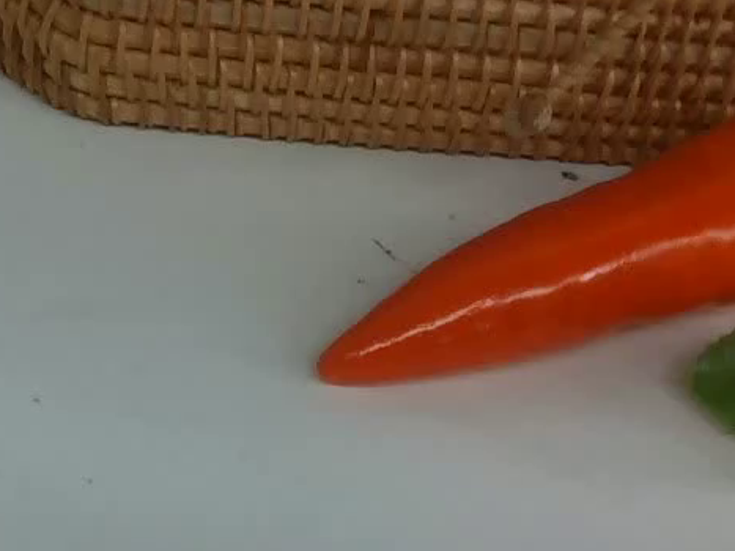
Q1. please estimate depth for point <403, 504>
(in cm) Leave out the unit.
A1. 26.3

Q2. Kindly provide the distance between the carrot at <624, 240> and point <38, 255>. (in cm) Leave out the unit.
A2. 11.8

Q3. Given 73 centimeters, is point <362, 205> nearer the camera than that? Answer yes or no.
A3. yes

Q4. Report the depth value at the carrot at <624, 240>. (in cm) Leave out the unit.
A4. 29.5

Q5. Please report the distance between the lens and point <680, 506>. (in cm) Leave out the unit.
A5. 28.6

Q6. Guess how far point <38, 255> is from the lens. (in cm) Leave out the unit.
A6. 28.4

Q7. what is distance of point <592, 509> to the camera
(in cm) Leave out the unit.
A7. 27.8

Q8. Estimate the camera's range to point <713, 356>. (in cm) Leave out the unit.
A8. 30.3

